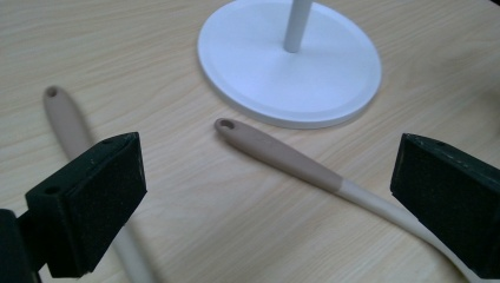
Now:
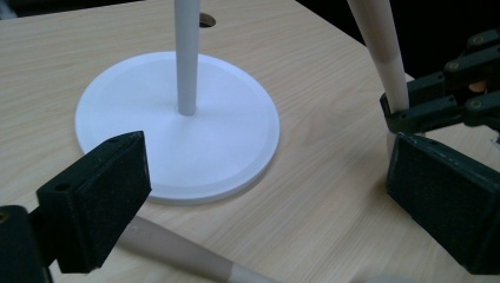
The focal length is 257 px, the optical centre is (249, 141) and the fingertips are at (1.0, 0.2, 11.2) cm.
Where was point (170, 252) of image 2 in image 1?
[288, 160]
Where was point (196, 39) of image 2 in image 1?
out of view
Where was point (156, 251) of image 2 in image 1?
[276, 158]
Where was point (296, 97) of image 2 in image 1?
[395, 43]
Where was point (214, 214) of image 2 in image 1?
[319, 138]
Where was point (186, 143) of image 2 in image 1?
[292, 76]
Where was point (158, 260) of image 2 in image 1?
[276, 167]
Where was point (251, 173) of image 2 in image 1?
[354, 107]
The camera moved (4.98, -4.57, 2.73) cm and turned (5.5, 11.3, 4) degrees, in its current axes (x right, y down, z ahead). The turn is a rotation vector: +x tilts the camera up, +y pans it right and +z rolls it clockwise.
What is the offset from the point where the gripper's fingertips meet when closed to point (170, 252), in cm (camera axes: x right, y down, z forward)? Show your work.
Match in image 1: (288, 160)
Lens distortion: small
Corrected for the turn = (288, 160) rotated by (-5.5, -11.3, -4) degrees = (239, 184)
Parallax in x = 239 − 170 = 69 px
Pixels from centre = 239 − 249 = -10 px
Depth = (focal length × move right − pixels from centre × move ahead) ÷ parallax = (257 × 4.98 − (-10) × 2.73) ÷ 69 = (1279.86 − (-27.3)) ÷ 69 = 1307.16 ÷ 69 = 18.9 cm
Right of the camera = (x − centre x) × depth ÷ focal length = (170 − 249) × 18.9 ÷ 257 = -5.8 cm
Down from the camera = (y − centre y) × depth ÷ focal length = (252 − 141) × 18.9 ÷ 257 = 8.2 cm
From the fingertips = (right, down, depth) − fingertips = (-5.8, 8.2, 18.9) − (1.0, 0.2, 11.2) = (-6.8, 8.0, 7.7) cm
If I closed now, would that point be between the fingertips? no
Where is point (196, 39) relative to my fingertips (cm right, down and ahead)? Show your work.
Match in image 1: out of view, so can't triangulate
Depth by eye ≈ 21.0 cm
Right of the camera = (x − centre x) × depth ÷ focal length = (196 − 249) × 21.0 ÷ 257 = -4.3 cm
Down from the camera = (y − centre y) × depth ÷ focal length = (39 − 141) × 21.0 ÷ 257 = -8.3 cm
From the fingertips = (right, down, depth) − fingertips = (-4.3, -8.3, 21.0) − (1.0, 0.2, 11.2) = (-5.3, -8.5, 9.8) cm
If I closed now, would that point be between the fingertips? no
